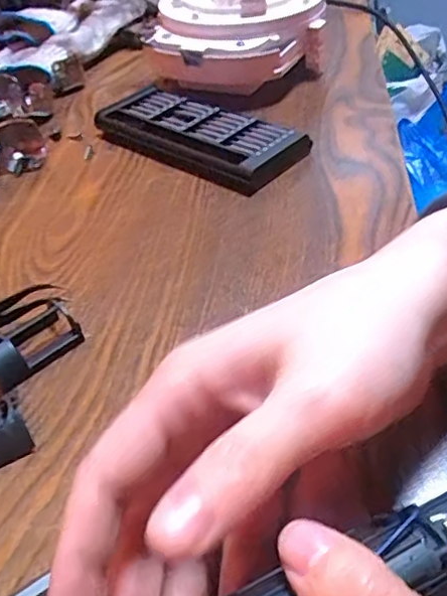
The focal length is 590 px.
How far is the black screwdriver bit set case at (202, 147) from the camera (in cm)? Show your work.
Edge pixels: (101, 108), (291, 167)
Actual size ~ 14.4 cm
Size in pixels = sqrt((291 - 101)**2 + (167 - 108)**2) = 199 px
Depth = focal length * actual size / size in pixels = 590 * 14.4 / 199 = 42.7 cm
